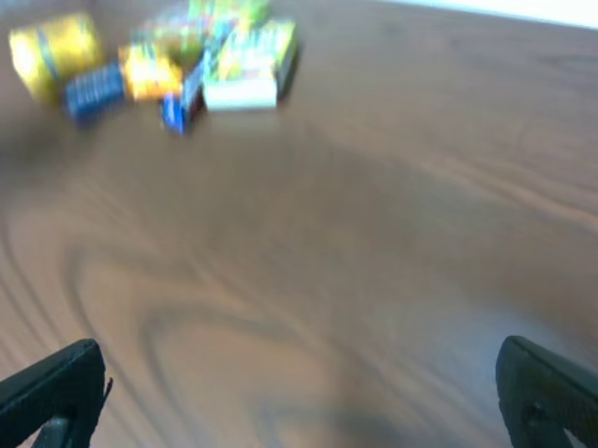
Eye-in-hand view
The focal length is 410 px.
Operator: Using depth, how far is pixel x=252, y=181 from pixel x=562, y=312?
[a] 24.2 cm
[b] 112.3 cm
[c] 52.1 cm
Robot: a
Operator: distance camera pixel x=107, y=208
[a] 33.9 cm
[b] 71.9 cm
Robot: a
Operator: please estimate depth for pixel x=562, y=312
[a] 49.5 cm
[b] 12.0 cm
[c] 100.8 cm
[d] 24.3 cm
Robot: d
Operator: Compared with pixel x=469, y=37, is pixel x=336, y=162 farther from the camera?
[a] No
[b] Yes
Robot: a
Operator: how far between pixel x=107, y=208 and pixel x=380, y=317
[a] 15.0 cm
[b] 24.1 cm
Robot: b
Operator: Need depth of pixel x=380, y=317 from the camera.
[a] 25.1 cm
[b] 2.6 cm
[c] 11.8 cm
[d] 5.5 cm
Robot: a
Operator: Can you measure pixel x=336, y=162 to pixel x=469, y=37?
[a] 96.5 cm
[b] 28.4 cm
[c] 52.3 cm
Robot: b
